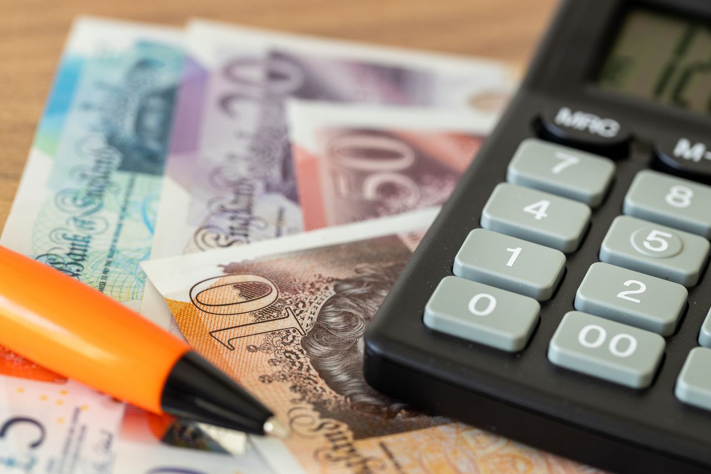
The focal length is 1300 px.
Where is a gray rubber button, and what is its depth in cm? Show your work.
Pixel: (481, 313)
Edge pixels: (427, 302), (535, 324)
Apparent size = √((535 - 427)² + (324 - 302)²) = 110 px
Physical size ≈ 1.3 cm
Distance from the camera = focal length · physical size / apparent size = 1300 · 1.3 / 110 = 15.4 cm
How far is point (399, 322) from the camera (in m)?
0.15
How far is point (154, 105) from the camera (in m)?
0.21
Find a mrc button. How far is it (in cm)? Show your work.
Pixel: (586, 130)
Edge pixels: (540, 118), (629, 141)
Apparent size = √((629 - 540)² + (141 - 118)²) = 92 px
Physical size ≈ 1.3 cm
Distance from the camera = focal length · physical size / apparent size = 1300 · 1.3 / 92 = 18.4 cm
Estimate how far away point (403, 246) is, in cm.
18.7
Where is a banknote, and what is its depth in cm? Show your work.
Pixel: (253, 122)
Edge pixels: (167, 176), (500, 63)
Apparent size = √((500 - 167)² + (176 - 63)²) = 352 px
Physical size ≈ 5.9 cm
Distance from the camera = focal length · physical size / apparent size = 1300 · 5.9 / 352 = 21.8 cm
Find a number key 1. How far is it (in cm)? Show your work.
Pixel: (510, 264)
Edge pixels: (459, 251), (561, 275)
Apparent size = √((561 - 459)² + (275 - 251)²) = 105 px
Physical size ≈ 1.3 cm
Distance from the camera = focal length · physical size / apparent size = 1300 · 1.3 / 105 = 16.1 cm
